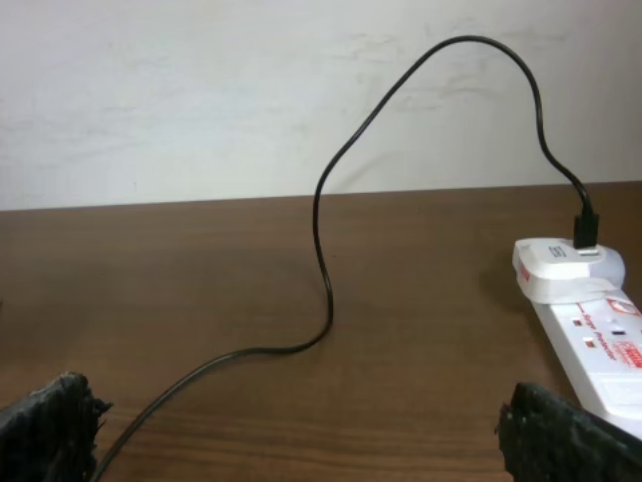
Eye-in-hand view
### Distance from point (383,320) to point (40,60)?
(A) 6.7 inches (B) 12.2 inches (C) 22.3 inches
C

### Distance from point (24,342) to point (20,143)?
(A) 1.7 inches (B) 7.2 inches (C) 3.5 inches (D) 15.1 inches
D

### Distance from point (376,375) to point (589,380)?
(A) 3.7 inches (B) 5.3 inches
B

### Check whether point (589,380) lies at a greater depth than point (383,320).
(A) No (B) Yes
A

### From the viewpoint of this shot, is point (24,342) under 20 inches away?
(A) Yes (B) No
A

